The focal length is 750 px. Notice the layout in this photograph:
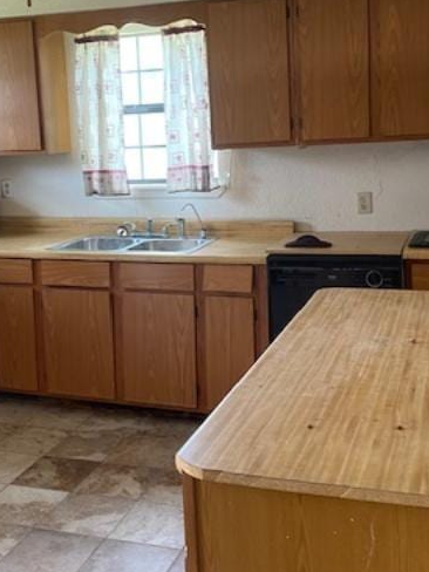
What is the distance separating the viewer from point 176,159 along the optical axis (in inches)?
164

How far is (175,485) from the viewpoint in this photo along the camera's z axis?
126 inches

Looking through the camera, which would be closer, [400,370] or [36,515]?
[400,370]

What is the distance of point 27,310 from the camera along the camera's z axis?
3990 millimetres

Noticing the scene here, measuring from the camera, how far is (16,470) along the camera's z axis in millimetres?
3363

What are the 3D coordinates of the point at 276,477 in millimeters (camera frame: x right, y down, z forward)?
(97, 303, 1238)

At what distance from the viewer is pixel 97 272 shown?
381 cm

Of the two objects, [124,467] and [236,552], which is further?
[124,467]

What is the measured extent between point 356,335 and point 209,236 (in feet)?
7.49

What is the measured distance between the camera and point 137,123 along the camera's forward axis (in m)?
4.30

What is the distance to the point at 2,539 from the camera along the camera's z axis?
111 inches

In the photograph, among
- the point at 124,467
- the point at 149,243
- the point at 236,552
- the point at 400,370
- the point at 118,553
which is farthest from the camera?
the point at 149,243

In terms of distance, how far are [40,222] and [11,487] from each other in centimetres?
184

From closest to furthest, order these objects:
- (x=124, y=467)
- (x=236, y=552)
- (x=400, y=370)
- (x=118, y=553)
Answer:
(x=236, y=552) → (x=400, y=370) → (x=118, y=553) → (x=124, y=467)

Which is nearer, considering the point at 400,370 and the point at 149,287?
the point at 400,370

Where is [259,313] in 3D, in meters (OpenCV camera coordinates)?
(0.21, 0.13, 3.61)

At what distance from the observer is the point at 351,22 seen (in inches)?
137

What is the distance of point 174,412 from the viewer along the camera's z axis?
393cm

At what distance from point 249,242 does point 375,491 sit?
9.28 feet

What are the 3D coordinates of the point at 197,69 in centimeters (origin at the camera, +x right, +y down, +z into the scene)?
(-9, -118, 402)

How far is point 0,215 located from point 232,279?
1.83 meters

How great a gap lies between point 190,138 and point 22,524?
217 cm

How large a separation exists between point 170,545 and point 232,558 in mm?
1566
